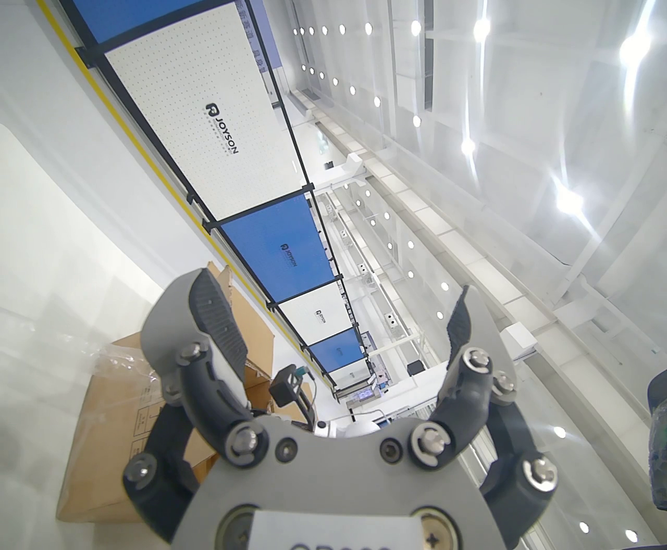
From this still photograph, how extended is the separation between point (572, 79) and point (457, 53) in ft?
9.762

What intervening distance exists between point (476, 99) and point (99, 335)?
8258mm

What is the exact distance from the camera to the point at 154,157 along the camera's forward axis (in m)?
1.945

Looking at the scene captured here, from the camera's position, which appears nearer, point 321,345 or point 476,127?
point 321,345

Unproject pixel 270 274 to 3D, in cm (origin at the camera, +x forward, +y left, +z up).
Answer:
(311.5, 86.0, 0.5)

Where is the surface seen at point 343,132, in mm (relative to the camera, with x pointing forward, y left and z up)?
(11637, -185, 6773)

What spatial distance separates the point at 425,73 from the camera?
23.018ft

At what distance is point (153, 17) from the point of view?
1425 millimetres

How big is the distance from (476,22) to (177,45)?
684.0 cm

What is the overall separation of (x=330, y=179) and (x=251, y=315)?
34.069ft

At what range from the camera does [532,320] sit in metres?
6.395

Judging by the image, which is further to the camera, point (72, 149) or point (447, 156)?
point (447, 156)

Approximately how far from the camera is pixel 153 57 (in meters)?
1.560

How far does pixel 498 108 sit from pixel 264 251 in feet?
21.861

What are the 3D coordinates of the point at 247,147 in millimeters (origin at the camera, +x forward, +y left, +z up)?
(2117, 801, 1109)

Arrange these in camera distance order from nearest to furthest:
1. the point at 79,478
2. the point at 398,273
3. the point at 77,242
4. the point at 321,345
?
the point at 79,478, the point at 77,242, the point at 321,345, the point at 398,273

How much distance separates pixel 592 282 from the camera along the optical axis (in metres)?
5.558

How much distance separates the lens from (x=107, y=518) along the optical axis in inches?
10.19

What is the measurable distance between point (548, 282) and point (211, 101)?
8034mm

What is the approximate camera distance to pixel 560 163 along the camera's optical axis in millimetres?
5092

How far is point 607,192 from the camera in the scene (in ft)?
14.775

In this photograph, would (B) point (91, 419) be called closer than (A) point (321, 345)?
Yes

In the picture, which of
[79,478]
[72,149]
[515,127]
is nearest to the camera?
[79,478]
